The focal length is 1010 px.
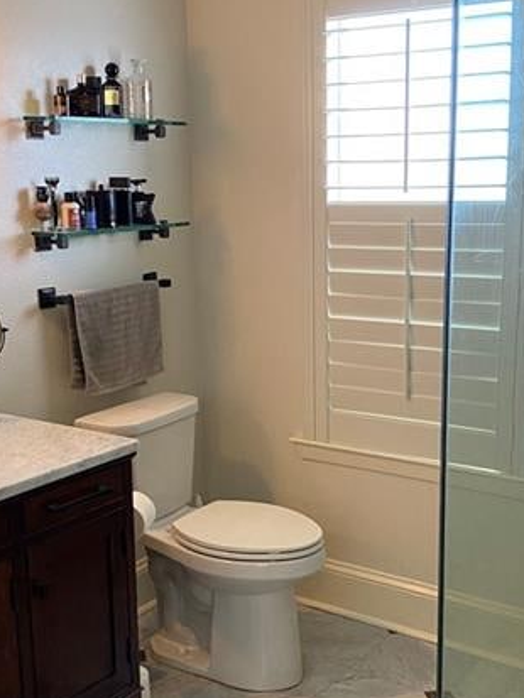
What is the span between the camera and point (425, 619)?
11.0 ft

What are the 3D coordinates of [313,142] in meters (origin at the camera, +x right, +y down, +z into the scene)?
(0.17, -0.66, 3.31)

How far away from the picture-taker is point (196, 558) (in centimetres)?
299

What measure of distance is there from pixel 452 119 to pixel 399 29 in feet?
3.96

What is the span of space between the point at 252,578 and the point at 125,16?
1810 mm

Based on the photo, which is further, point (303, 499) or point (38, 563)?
point (303, 499)

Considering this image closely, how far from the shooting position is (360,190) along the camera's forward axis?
3235mm

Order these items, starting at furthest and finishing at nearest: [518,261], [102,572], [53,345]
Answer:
[53,345]
[102,572]
[518,261]

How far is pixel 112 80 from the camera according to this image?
3160 mm

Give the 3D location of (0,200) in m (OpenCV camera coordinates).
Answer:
(-0.74, -0.42, 2.91)

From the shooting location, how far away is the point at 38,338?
3.06 metres

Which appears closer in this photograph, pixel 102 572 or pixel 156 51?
pixel 102 572

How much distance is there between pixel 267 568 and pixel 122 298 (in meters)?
0.98

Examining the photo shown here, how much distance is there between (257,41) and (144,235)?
74 centimetres

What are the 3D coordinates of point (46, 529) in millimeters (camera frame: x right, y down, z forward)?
(-499, 419, 2344)

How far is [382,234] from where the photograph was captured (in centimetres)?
321

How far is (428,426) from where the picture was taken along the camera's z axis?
3225 mm

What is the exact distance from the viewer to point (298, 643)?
10.2ft

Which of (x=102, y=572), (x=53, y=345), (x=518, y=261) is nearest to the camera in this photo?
(x=518, y=261)

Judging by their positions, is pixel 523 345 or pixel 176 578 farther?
pixel 176 578

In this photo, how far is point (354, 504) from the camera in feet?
11.3

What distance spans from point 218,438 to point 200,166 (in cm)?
99

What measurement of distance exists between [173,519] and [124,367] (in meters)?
0.51
